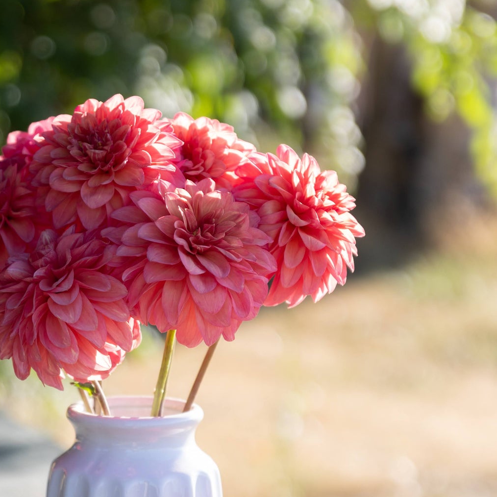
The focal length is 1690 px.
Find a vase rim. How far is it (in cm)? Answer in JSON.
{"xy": [138, 412], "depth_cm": 106.8}
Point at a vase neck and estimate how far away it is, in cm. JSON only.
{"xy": [136, 423], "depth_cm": 100.3}
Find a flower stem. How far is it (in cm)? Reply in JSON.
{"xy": [163, 374], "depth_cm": 101.7}
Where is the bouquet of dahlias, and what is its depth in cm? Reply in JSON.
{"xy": [141, 238], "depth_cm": 93.6}
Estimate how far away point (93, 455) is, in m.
1.016
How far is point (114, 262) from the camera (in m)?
0.942
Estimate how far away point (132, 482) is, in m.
1.003
